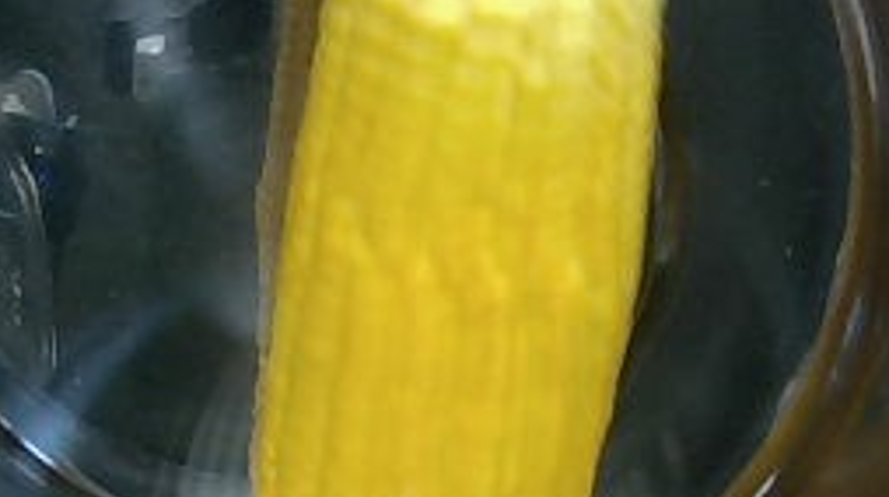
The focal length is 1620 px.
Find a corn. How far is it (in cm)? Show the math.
Pixel: (467, 208)
Edges: (293, 178), (640, 224)
Size in the image = sqrt((640 - 293)^2 + (224 - 178)^2) = 350 px
True size: about 4.5 cm
Depth = focal length * true size / size in the image = 1620 * 4.5 / 350 = 20.8 cm
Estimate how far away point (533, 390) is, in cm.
21.0
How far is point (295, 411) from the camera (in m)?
0.219
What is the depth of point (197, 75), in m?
0.262
